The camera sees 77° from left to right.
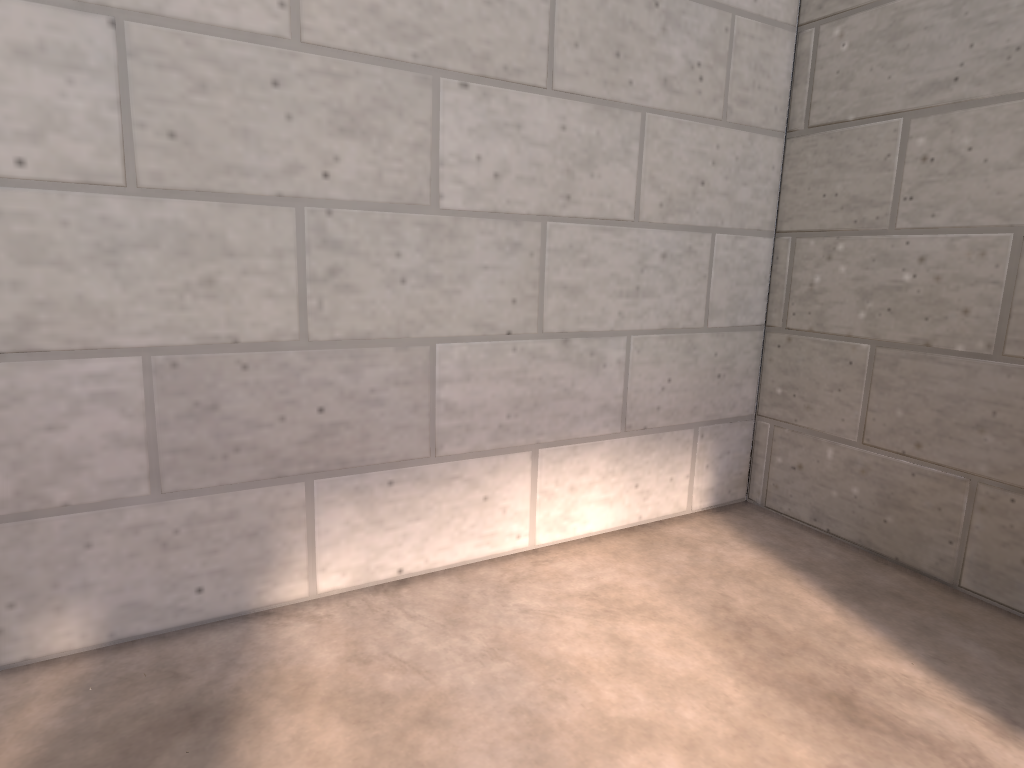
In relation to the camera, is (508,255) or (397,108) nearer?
(397,108)

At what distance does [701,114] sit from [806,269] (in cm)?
42.6

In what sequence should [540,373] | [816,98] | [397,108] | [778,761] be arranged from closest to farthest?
[778,761] < [397,108] < [540,373] < [816,98]

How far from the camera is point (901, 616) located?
3.717 ft

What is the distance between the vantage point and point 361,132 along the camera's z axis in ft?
3.350

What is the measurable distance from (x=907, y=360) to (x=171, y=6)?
4.598ft

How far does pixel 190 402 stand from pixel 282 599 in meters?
0.377

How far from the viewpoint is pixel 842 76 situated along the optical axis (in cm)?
136.0

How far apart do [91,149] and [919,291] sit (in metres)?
1.424

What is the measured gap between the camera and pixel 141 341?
924 millimetres

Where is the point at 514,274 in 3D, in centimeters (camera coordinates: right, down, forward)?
(0.5, -20.6, 120.5)

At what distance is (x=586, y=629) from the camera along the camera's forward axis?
1.062 meters

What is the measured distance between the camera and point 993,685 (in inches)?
37.47

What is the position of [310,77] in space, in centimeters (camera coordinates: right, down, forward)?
(-30.5, -46.4, 97.0)

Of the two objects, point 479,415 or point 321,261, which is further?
point 479,415

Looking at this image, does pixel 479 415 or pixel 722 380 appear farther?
pixel 722 380

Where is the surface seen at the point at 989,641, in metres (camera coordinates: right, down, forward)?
(0.794, 0.428, 1.065)

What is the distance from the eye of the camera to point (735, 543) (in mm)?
1408

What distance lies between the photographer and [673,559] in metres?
1.322

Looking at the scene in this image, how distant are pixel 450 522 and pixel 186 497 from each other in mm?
465

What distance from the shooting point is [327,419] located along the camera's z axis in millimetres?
1079

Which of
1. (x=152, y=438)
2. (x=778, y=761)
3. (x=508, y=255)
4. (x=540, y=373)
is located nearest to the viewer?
(x=778, y=761)

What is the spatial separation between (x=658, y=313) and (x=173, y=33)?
99.6cm
